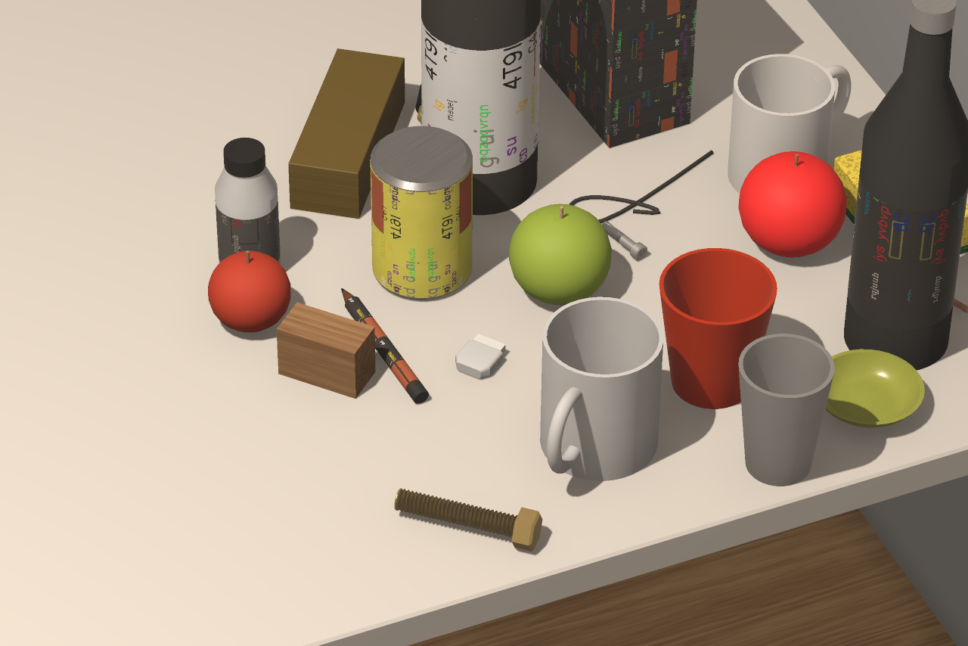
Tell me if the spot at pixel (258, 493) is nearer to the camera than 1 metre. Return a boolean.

false

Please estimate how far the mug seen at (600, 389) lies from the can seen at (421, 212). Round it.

around 0.2 metres

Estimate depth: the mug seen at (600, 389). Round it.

around 2.4 metres

